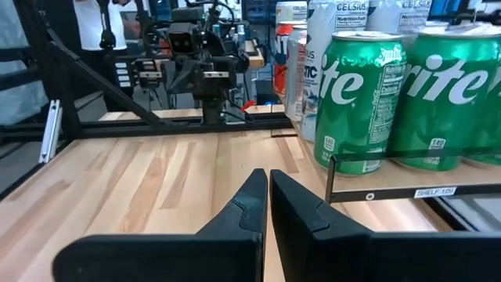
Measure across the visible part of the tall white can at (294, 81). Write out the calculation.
Real size ≈ 12.1 cm
Opposite edges: (293, 121), (297, 25)
Apparent size = √((297 - 293)² + (121 - 25)²) = 96 px
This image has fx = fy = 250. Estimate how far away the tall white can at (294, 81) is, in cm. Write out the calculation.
Distance = focal length · real size / apparent size = 250 · 12.1 / 96 = 31.5 cm
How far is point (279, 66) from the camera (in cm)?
43.0
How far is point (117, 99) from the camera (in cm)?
61.5
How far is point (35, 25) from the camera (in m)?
0.525
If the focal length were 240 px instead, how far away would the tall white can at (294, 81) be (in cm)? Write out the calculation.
Distance = focal length · real size / apparent size = 240 · 12.1 / 96 = 30.2 cm
